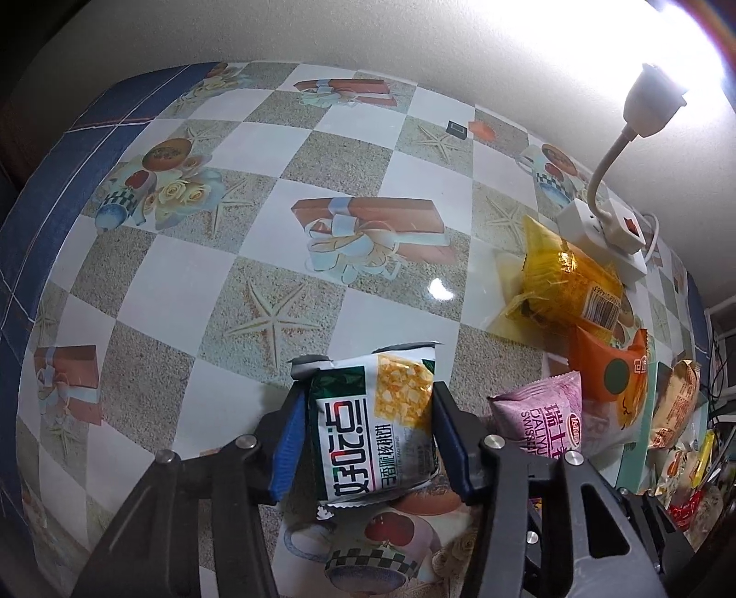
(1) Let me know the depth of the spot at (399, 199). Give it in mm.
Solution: 172 millimetres
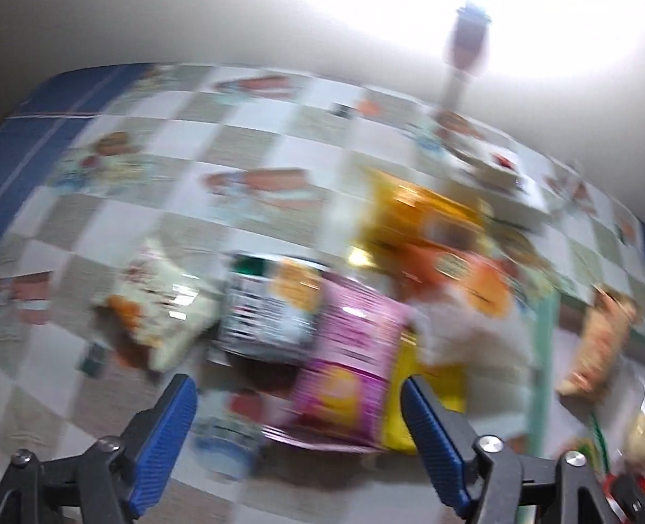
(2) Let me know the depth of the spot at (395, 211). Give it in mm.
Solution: 221 millimetres
